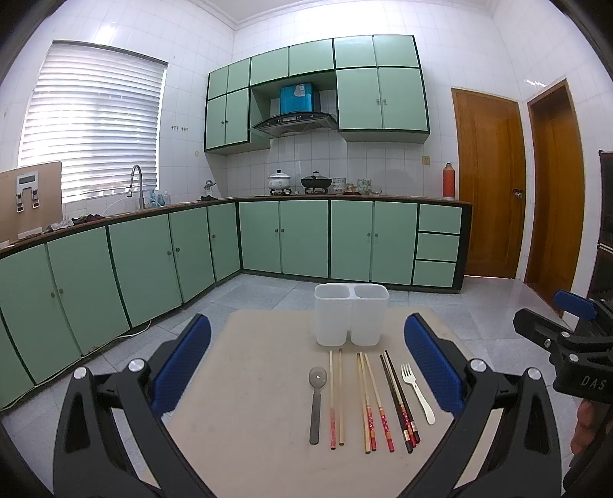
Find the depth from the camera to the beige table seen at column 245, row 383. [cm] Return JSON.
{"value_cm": 36.6}

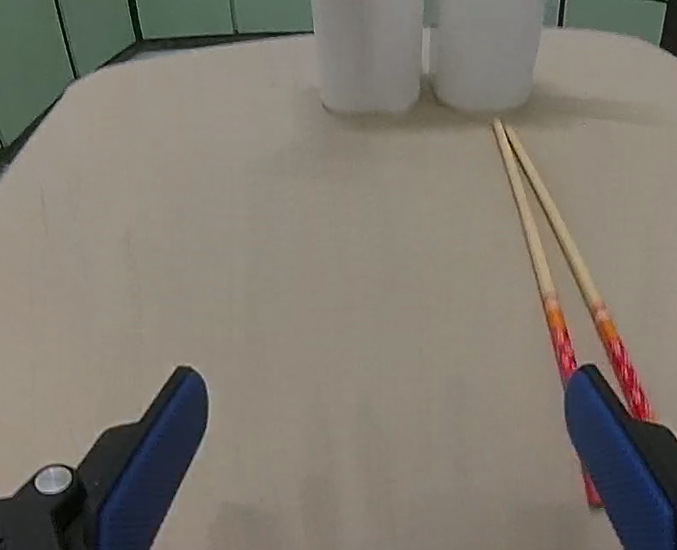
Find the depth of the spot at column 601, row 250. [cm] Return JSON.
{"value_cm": 21.7}

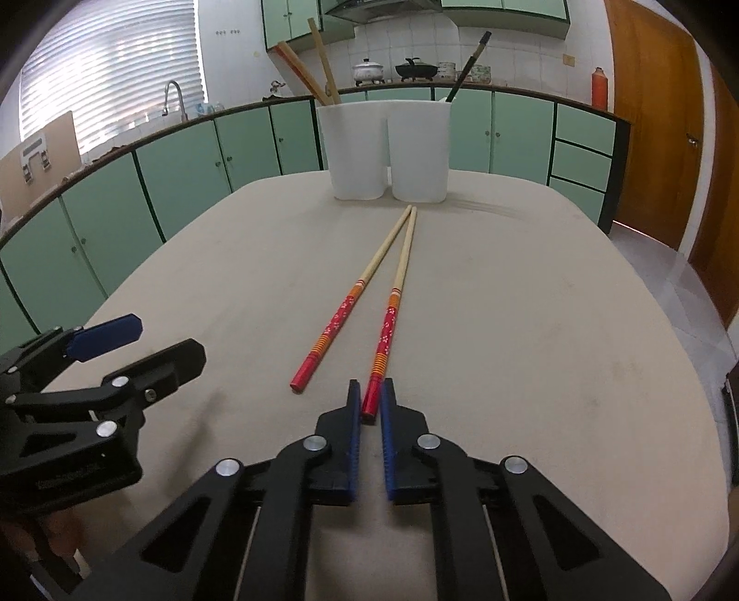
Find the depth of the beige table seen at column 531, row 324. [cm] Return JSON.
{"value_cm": 15.0}

